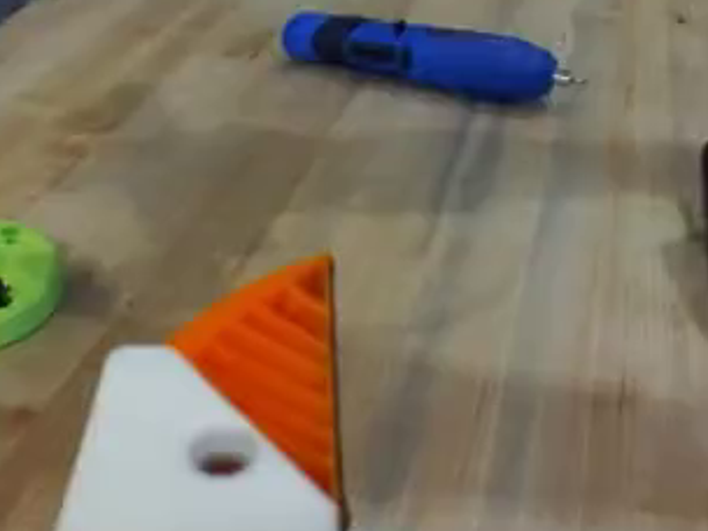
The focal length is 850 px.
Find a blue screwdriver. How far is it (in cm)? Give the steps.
Pixel: (490, 66)
Edge pixels: (282, 33), (574, 82)
Span in pixels = √((574 − 282)² + (82 − 33)²) = 296 px
Real span ≈ 22.7 cm
Distance = focal length × real span ÷ span in pixels = 850 × 22.7 ÷ 296 = 65.2 cm
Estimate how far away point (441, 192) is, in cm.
52.1
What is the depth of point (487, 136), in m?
0.580
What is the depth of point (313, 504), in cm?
11.9
